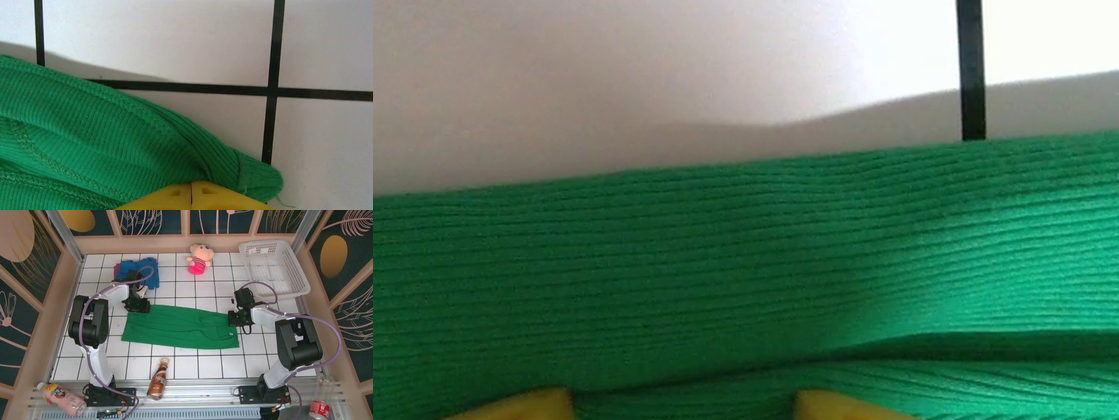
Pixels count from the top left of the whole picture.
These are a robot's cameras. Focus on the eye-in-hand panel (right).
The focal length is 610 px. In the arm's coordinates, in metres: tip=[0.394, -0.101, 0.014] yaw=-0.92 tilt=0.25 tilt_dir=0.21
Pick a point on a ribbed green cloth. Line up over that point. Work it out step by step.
Ribbed green cloth: pixel (691, 270)
Going straight down, the gripper lands at: (680, 419)
Error right in the picture ≈ 0.001 m
Error up in the picture ≈ 0.026 m
Picture right, in the arm's axes = (cos(yaw), sin(yaw)) = (cos(-0.92), sin(-0.92)) = (0.606, -0.796)
Picture up, in the arm's axes = (-sin(yaw), cos(yaw)) = (0.796, 0.606)
Move = error right × picture right + error up × picture up = 0.001 × (0.606, -0.796) + 0.026 × (0.796, 0.606) = (0.021, 0.015) m
Target = tip + move = (0.394, -0.101) + (0.021, 0.015) = (0.415, -0.086) m
Length of the move = √(0.021² + 0.015²) = 0.026 m
Lined up before moving (within 0.02 m)? 0.026 ≥ 0.02, so no
